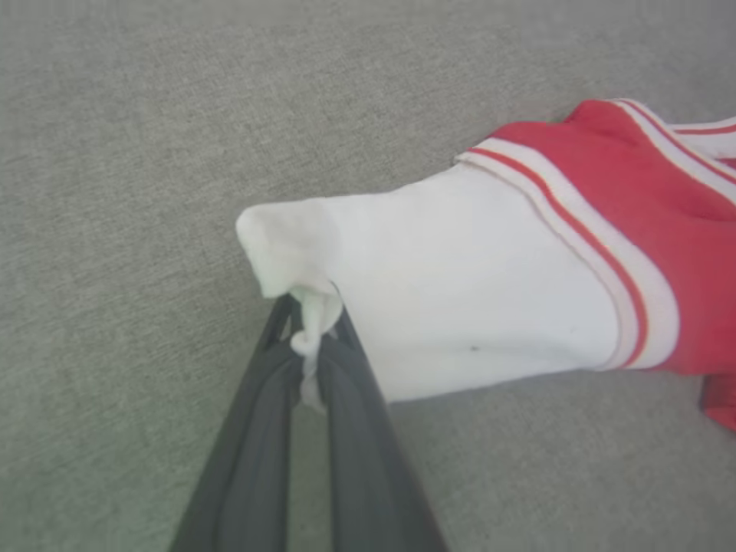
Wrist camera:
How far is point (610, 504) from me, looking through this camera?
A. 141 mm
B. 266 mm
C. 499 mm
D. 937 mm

A. 141 mm

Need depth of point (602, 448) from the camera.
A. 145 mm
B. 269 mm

A. 145 mm

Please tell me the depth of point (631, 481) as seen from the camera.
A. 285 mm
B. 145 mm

B. 145 mm

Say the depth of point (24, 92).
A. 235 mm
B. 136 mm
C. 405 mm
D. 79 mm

B. 136 mm

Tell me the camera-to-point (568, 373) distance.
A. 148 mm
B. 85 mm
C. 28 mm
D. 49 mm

A. 148 mm

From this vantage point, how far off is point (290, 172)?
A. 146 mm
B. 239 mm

A. 146 mm

